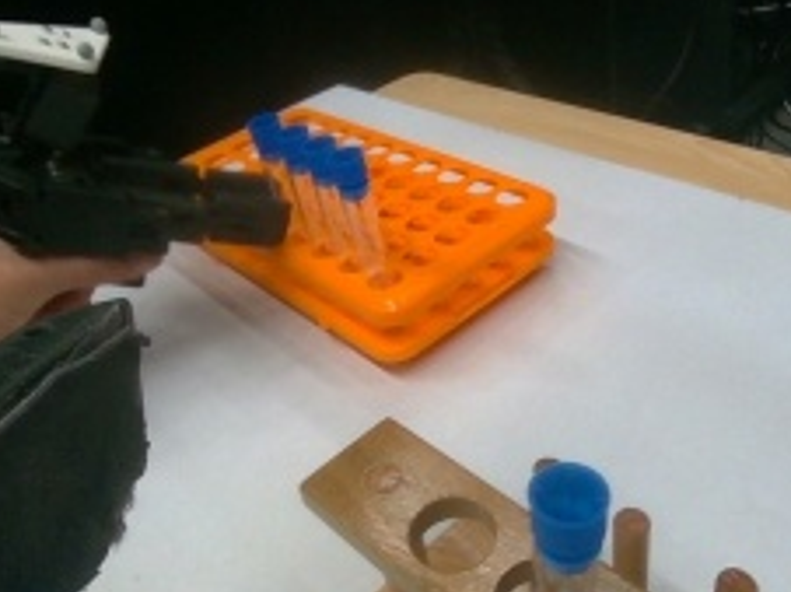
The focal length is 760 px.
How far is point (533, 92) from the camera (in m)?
1.688
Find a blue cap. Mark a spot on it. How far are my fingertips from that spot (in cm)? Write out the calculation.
Where the fingertips would meet: at (493, 330), depth ≈ 11.2 cm
Blue cap: at (565, 488), depth ≈ 15.5 cm
Forward = object depth − fingertip depth = 15.5 − 11.2 = 4.3 cm
Right of the fingertips ≈ 1.8 cm
Down from the fingertips ≈ 3.5 cm
Total distance = √(forward² + right² + down²) = √(4.3² + 1.8² + 3.5²) = 5.8 cm
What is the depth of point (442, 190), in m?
0.419
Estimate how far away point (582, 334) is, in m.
0.378
